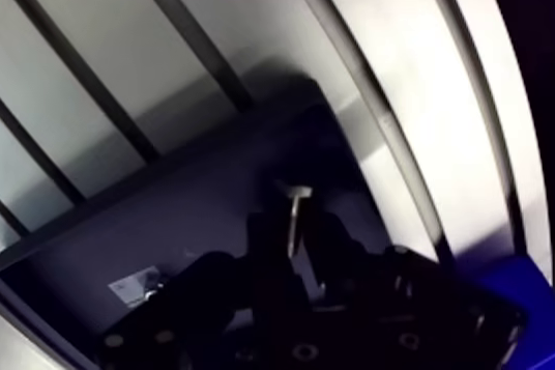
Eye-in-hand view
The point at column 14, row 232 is 0.000m above the table.
